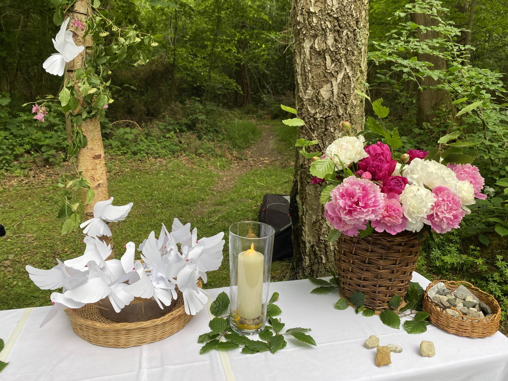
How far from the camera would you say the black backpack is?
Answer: The black backpack appears at a camera distance of 3.23 m.
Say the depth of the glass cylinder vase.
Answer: The distance from the camera to the glass cylinder vase comes out to 1.25 m.
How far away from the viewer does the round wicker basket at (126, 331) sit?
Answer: The camera sees the round wicker basket at (126, 331) at a depth of 1.20 m.
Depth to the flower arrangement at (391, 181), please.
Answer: From where the picture was taken, the flower arrangement at (391, 181) is about 1.29 m away.
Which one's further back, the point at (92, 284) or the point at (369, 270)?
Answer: Ranking the point at (92, 284) and the point at (369, 270) by depth, the farther comes out as the point at (369, 270).
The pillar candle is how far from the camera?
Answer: In camera coordinates, the pillar candle has a depth of 1.26 m.
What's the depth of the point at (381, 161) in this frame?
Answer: Seen from the camera, the point at (381, 161) lies at a depth of 1.32 m.
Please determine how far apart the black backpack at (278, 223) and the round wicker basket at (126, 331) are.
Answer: A string stretched from the black backpack at (278, 223) to the round wicker basket at (126, 331) would measure 2.09 m.
